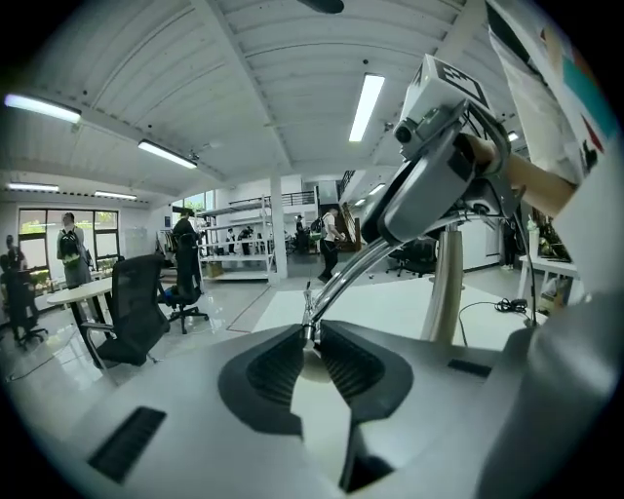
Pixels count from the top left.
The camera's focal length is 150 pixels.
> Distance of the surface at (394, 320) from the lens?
Around 0.40 m
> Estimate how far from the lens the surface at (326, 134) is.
Around 2.28 m
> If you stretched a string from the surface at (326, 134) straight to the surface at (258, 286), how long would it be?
Around 3.30 m
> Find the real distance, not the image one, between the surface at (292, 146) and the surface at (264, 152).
Around 0.58 m
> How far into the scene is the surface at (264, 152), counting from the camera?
Around 2.64 m
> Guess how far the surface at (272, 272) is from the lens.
Around 3.12 m
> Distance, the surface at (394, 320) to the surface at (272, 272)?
Around 2.97 m
